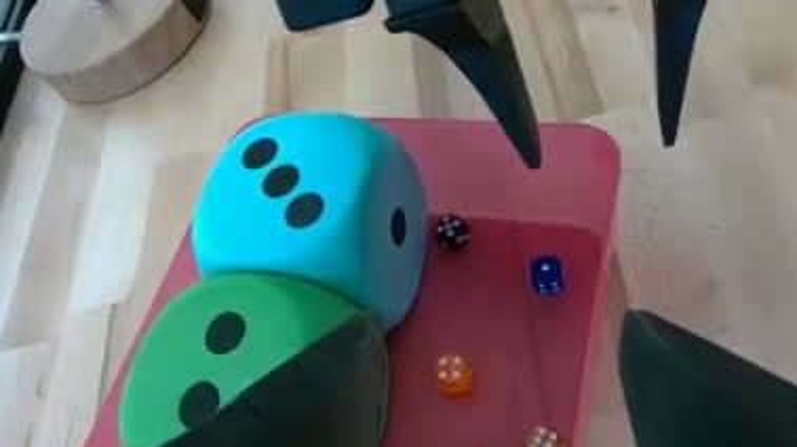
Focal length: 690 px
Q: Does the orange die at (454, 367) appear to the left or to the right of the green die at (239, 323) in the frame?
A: Right.
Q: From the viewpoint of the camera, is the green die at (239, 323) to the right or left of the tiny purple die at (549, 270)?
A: Left.
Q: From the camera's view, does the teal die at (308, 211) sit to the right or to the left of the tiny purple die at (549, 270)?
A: Left.
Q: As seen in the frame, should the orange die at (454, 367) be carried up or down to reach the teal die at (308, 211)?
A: Up.
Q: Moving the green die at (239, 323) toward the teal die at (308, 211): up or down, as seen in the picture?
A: Up.
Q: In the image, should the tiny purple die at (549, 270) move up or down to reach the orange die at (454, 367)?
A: Down.
